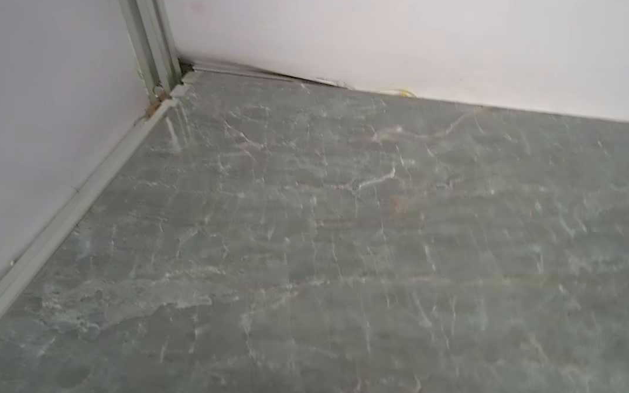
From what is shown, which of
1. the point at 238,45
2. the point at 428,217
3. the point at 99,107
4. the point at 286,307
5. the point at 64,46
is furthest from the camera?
the point at 238,45

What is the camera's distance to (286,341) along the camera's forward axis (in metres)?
0.221

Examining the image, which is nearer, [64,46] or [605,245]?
[605,245]

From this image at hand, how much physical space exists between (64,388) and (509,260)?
0.879ft

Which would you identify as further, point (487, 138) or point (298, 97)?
point (298, 97)

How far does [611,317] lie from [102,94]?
42.2 cm

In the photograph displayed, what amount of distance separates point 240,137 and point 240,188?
0.215 ft

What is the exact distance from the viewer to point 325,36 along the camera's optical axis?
0.419m

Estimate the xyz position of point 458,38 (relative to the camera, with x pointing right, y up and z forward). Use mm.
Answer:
(146, 146, 393)

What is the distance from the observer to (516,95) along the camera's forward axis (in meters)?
0.410

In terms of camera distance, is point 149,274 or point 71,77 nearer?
point 149,274

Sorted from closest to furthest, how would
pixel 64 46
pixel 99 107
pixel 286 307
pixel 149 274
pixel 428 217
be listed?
pixel 286 307 < pixel 149 274 < pixel 428 217 < pixel 64 46 < pixel 99 107

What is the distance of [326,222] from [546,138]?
23.4 centimetres

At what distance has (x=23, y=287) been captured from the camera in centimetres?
25.6

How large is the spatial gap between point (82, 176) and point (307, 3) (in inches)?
9.89

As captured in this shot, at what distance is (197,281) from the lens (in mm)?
252

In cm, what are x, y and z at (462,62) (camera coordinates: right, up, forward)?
(15.5, 12.9, 40.4)

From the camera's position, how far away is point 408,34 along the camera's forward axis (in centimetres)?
40.0

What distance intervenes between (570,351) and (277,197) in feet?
0.705

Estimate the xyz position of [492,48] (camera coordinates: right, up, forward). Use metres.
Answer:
(0.180, 0.138, 0.391)

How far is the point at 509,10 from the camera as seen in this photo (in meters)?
0.369

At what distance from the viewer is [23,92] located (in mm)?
303

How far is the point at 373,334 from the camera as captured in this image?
0.221 metres
